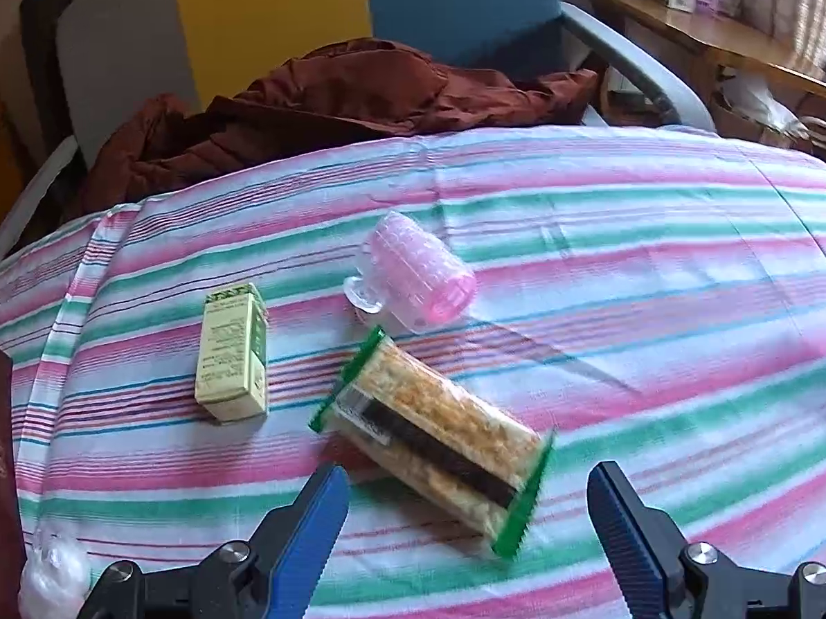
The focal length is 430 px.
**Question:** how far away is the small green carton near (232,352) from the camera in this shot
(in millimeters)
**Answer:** 192 mm

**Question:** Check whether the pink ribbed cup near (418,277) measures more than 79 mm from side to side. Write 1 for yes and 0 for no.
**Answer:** 0

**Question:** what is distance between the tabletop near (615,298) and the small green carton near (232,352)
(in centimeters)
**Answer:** 21.6 cm

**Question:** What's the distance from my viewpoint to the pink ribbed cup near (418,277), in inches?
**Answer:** 8.5 in

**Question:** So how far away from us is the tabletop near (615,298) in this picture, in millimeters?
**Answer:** 244 mm

